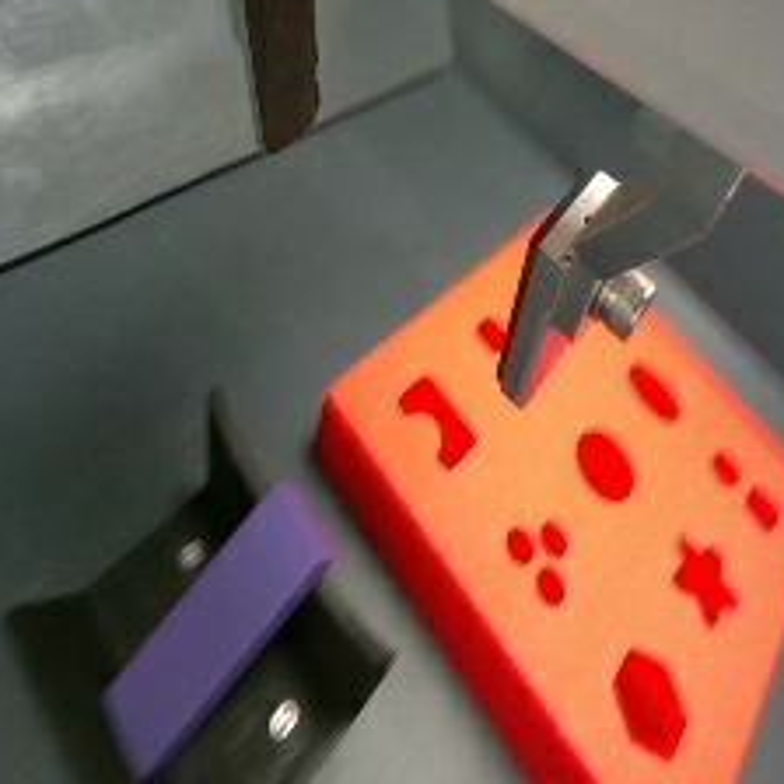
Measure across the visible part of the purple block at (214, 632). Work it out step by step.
True size ≈ 3.4 cm
Edges: (179, 604), (247, 659)
Apparent size = √((247 − 179)² + (659 − 604)²) = 87 px
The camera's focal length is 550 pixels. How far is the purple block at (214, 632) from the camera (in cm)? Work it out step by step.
Depth = focal length × true size ÷ apparent size = 550 × 3.4 ÷ 87 = 21.5 cm
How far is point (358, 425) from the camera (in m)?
0.290
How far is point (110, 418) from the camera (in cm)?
31.3
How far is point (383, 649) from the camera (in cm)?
21.6
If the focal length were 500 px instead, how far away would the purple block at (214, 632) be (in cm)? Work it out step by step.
Depth = focal length × true size ÷ apparent size = 500 × 3.4 ÷ 87 = 19.5 cm
